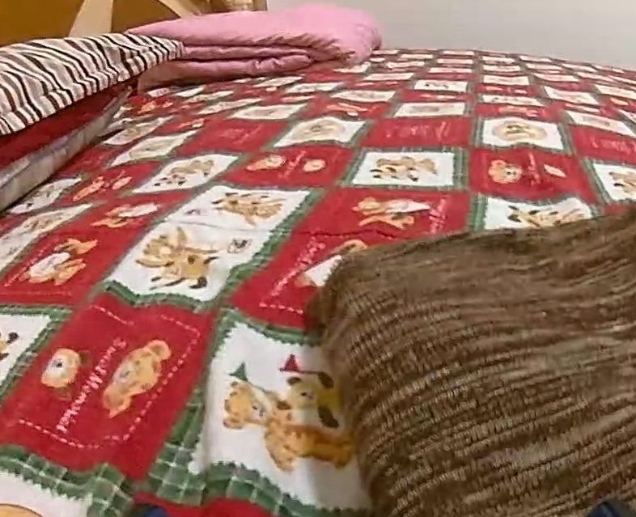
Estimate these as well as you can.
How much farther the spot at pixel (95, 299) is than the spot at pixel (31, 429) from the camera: 75 millimeters.
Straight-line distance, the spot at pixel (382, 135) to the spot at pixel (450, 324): 326 millimeters.
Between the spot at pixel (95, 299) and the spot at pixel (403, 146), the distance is 272 millimeters.
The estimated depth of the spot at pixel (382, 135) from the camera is 429 millimeters.
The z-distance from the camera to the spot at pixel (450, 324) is 130 millimeters.
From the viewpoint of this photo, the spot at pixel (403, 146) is 401 millimeters away.
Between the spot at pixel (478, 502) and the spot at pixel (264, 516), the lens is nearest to the spot at pixel (478, 502).
